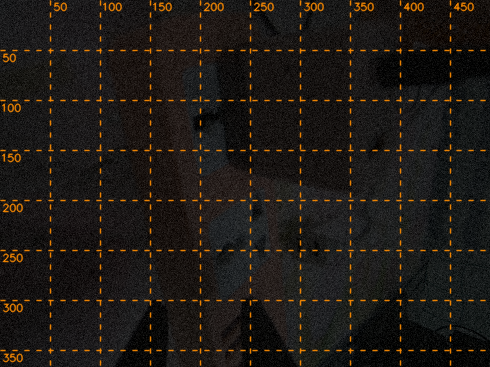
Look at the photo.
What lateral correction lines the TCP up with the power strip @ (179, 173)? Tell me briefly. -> About 8 mm to the left, I think.
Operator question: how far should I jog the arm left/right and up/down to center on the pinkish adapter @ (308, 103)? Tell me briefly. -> Go 26 mm to the right and 67 mm up.
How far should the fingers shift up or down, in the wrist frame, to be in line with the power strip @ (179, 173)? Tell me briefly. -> Target offset 44 mm up.
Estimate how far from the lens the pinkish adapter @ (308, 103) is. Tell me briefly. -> 71 mm from the camera.
